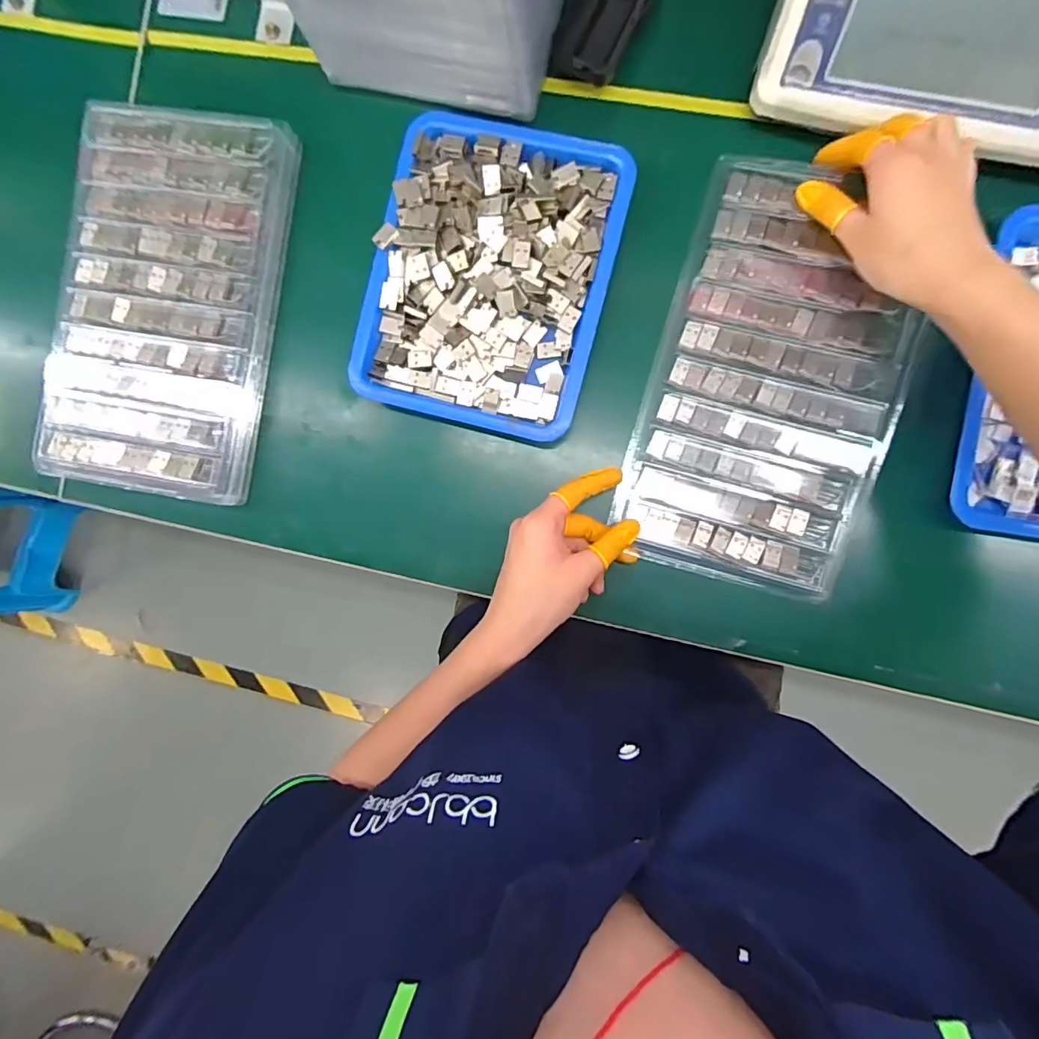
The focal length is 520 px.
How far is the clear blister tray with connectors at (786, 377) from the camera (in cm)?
38.0
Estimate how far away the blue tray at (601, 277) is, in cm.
39.4
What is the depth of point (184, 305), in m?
0.402
